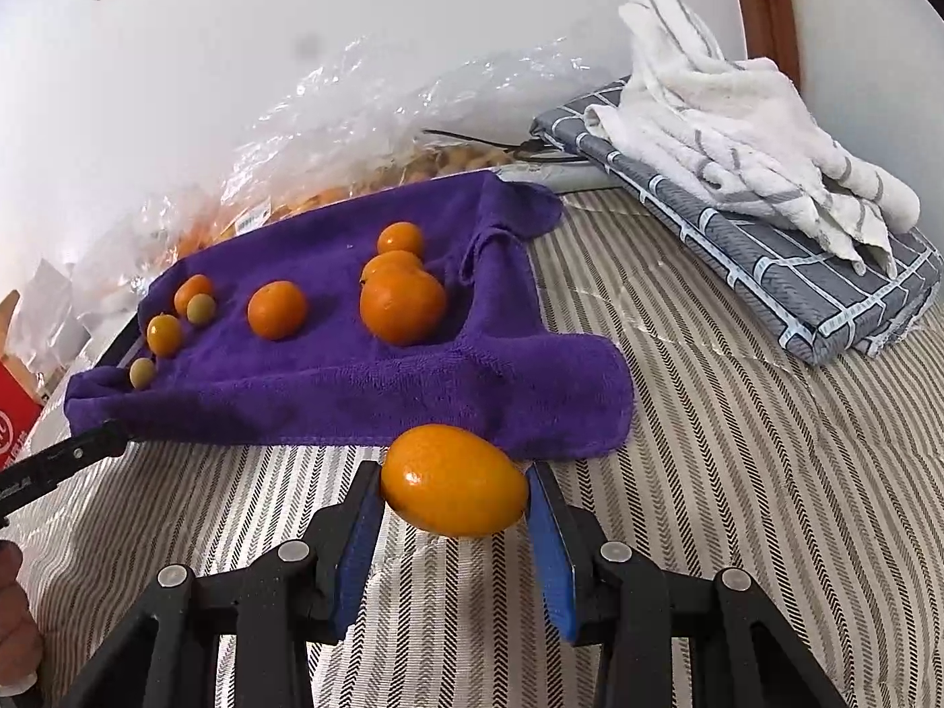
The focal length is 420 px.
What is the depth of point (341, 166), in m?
0.367
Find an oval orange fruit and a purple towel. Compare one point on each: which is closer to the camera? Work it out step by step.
Oval orange fruit: pixel (403, 302), depth ≈ 18.6 cm
Purple towel: pixel (530, 390), depth ≈ 14.3 cm
Compare the depths: 14.3 < 18.6
Answer: purple towel
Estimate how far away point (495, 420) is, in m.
0.148
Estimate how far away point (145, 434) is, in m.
0.207
